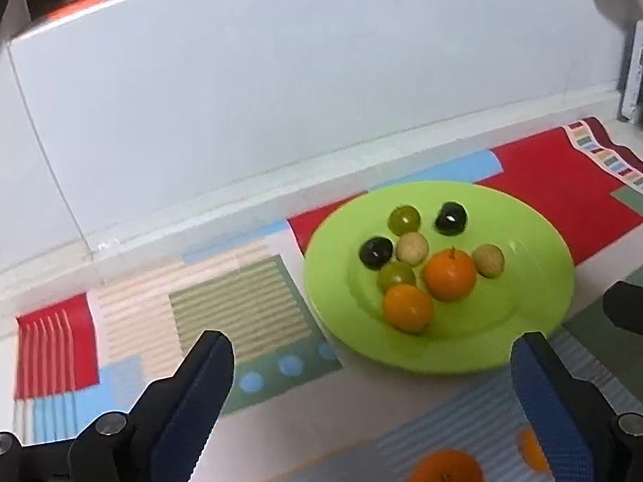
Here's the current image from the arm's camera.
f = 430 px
Which image direction, left or right, takes a centred tool toward the green plate seen at (469, 334)? Answer: Right
Scanning the photo from its left edge to its right, does the centre come before or after the green plate seen at (469, 334)? Answer: Before
